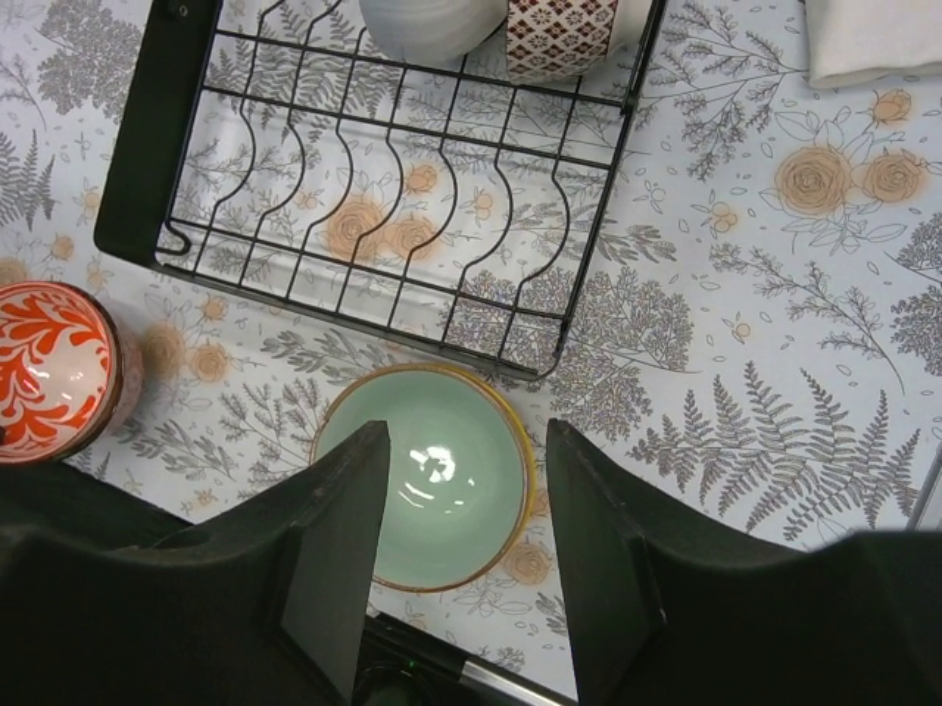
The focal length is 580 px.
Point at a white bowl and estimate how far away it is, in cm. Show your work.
Pixel: (417, 30)
Opposite edges: (370, 31), (492, 31)
Apparent size = 492 - 370 = 122 px
Real size ≈ 6.3 cm
Distance = focal length · real size / apparent size = 580 · 6.3 / 122 = 30.0 cm
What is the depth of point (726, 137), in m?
0.34
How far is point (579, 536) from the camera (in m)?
0.10
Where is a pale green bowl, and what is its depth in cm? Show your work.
Pixel: (462, 481)
Opposite edges: (384, 369), (482, 572)
Apparent size = √((482 - 384)² + (572 - 369)²) = 225 px
Real size ≈ 11.6 cm
Distance = focal length · real size / apparent size = 580 · 11.6 / 225 = 29.9 cm
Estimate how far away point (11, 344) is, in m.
0.39
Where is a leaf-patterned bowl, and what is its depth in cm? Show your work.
Pixel: (69, 359)
Opposite edges: (71, 287), (71, 453)
Apparent size = 453 - 287 = 166 px
Real size ≈ 10.5 cm
Distance = focal length · real size / apparent size = 580 · 10.5 / 166 = 36.7 cm
